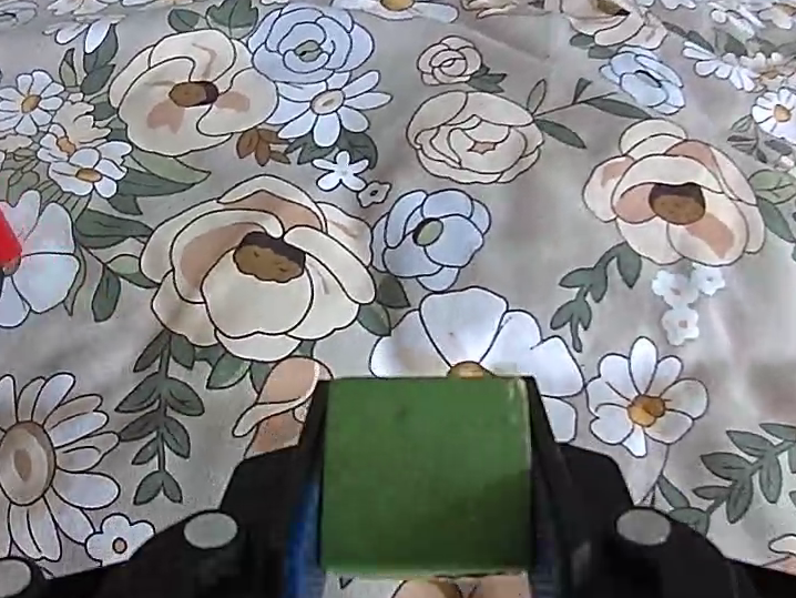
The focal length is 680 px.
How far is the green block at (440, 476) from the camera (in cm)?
10.0
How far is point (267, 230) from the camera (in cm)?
29.0
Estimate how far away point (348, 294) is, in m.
0.28
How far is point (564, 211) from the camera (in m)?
0.30
